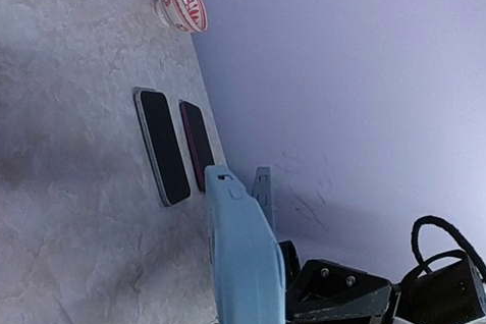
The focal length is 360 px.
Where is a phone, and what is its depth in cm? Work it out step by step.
Location: (151, 102)
Edge pixels: (147, 90), (177, 202)
Apparent size = sqrt((177 - 147)^2 + (202 - 90)^2) = 116 px
True size ≈ 14.6 cm
Depth = focal length * true size / apparent size = 360 * 14.6 / 116 = 45.3 cm
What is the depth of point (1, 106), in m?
0.221
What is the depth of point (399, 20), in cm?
67.2
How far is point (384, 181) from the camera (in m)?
0.704
